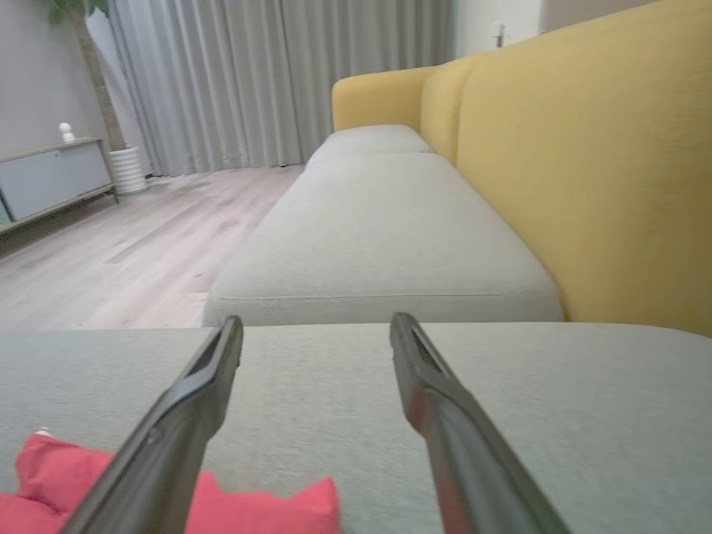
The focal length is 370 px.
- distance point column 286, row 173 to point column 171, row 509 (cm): 324.5
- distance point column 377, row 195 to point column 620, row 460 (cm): 73.2
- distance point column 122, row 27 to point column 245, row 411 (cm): 420.3
